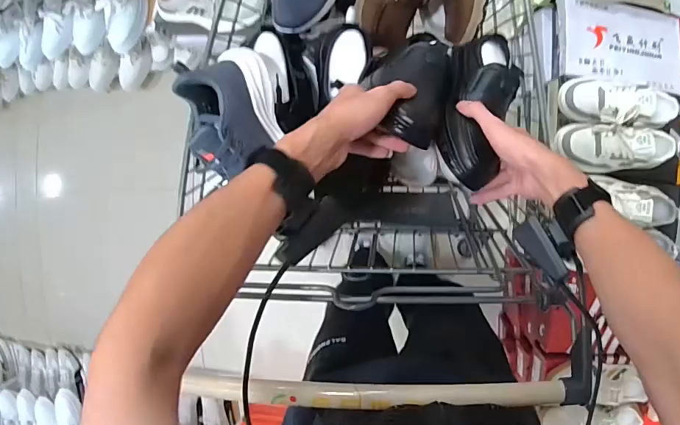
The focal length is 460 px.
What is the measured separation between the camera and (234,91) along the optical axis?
0.521 metres

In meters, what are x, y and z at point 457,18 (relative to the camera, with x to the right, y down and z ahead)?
(0.196, -0.351, 0.740)

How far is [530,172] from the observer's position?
426 millimetres

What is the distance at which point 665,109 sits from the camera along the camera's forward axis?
2.442 ft

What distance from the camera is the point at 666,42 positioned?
2.795ft

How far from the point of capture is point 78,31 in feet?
3.224

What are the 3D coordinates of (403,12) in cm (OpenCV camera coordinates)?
(9.6, -34.5, 72.3)

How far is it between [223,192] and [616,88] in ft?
2.678

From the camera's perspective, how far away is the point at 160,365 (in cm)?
25.5

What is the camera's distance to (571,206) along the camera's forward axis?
36.8cm

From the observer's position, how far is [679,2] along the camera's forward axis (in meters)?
1.176

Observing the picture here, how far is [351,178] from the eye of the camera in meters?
0.648

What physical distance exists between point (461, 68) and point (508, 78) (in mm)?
70

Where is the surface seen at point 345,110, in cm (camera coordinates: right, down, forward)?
(0.3, -9.4, 41.2)
